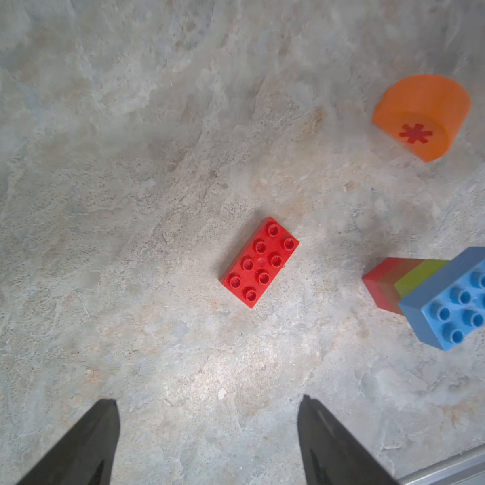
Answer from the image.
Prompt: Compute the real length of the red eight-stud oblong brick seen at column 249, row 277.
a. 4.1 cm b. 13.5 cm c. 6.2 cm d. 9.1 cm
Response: c

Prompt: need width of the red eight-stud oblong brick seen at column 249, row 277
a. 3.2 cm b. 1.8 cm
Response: a

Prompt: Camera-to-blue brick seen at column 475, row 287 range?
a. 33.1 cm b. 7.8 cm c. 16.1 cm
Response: c

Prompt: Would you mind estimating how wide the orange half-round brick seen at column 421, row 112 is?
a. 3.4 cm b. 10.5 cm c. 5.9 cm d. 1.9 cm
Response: c

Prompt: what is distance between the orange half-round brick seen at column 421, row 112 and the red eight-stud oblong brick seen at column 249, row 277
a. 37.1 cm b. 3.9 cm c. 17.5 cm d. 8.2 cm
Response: c

